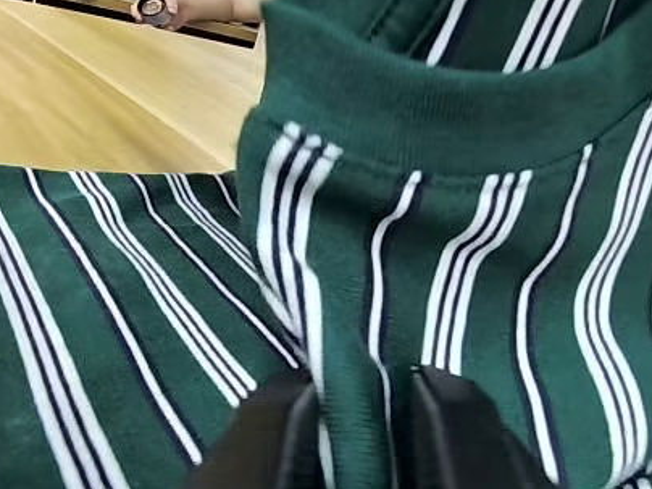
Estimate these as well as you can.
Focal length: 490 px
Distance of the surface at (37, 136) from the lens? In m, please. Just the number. 0.278
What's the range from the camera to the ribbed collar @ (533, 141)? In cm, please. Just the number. 10.2
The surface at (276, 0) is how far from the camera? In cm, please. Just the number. 9.4
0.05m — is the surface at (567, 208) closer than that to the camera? No
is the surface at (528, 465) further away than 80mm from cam No
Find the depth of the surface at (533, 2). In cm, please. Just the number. 10.3
